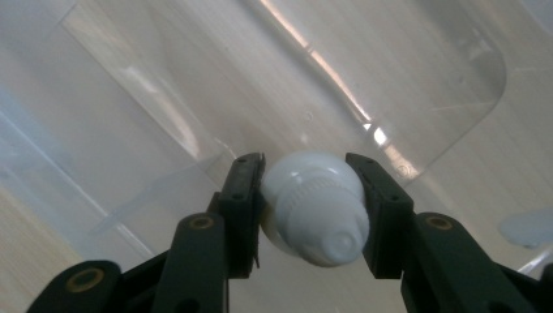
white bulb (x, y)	(x=314, y=206)
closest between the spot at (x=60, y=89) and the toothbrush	Not visible
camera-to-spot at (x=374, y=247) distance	7.7 cm
